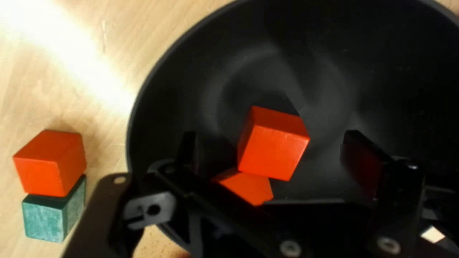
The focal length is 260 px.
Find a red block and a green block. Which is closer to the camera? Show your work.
Red block: pixel (274, 137), depth ≈ 15.8 cm
Green block: pixel (51, 213), depth ≈ 19.0 cm
Depths: 15.8 < 19.0
Closer: red block
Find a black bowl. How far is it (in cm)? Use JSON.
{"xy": [357, 56], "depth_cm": 14.6}
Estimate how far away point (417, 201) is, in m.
0.086
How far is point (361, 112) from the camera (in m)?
0.168
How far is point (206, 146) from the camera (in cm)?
18.7
